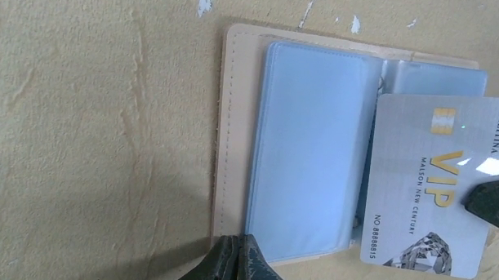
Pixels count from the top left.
Is the grey credit card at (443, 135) to the gripper's left or to its right? Tell me briefly. Answer: The grey credit card? right.
Work out how far the gripper fingertips are from the card holder at (319, 86). Tell me briefly. Answer: The fingertips are 7.4 cm from the card holder at (319, 86).
How far ahead of the fingertips is the grey credit card, measured along the gripper's pointing direction? Tell me briefly. Answer: 3.6 cm in the pointing direction.
